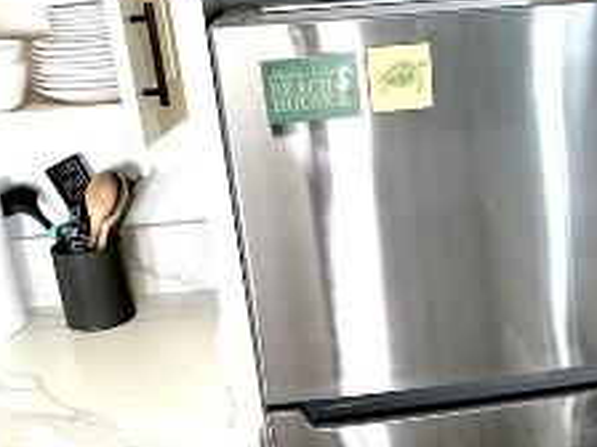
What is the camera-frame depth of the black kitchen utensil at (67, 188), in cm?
156.2
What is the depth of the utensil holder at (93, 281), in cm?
157.7
